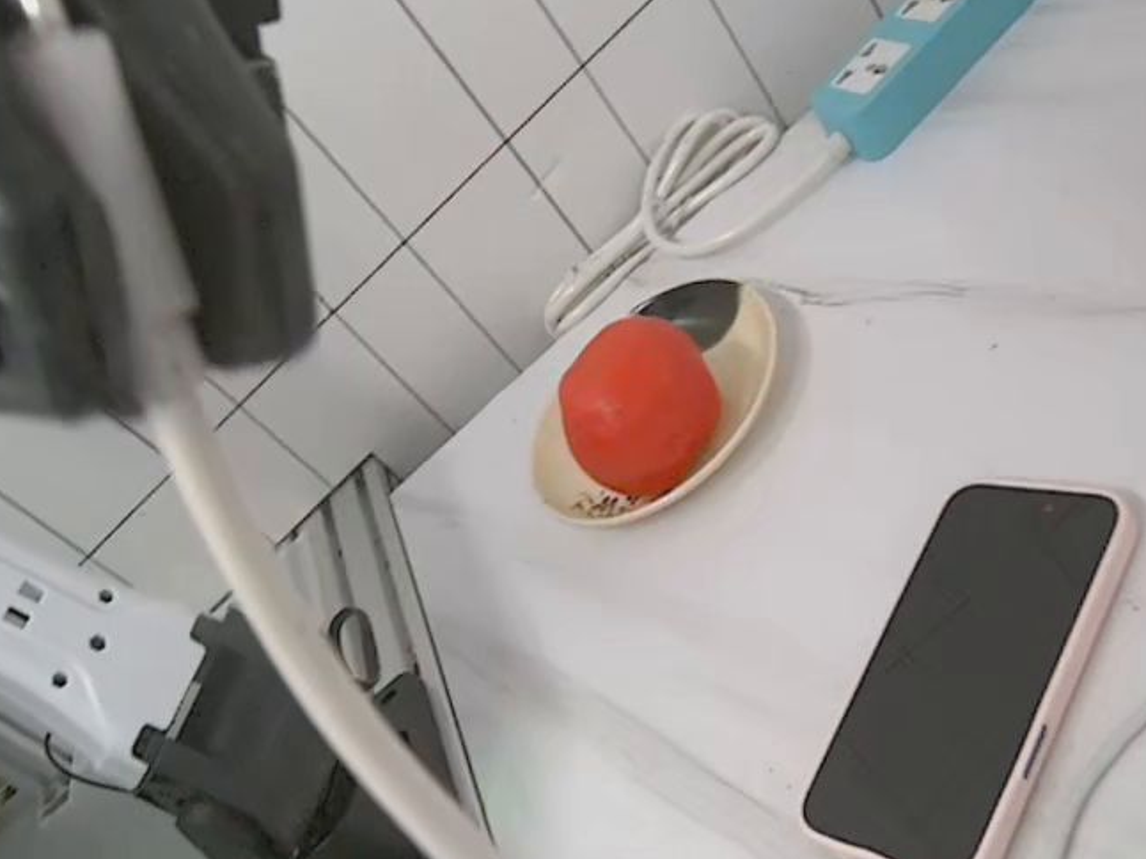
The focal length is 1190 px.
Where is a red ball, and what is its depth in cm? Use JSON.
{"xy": [643, 394], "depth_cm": 57.2}
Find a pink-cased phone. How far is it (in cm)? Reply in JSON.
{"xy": [1104, 586], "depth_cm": 41.7}
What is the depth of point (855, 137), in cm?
64.6
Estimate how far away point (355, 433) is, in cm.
80.8
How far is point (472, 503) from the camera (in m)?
0.711
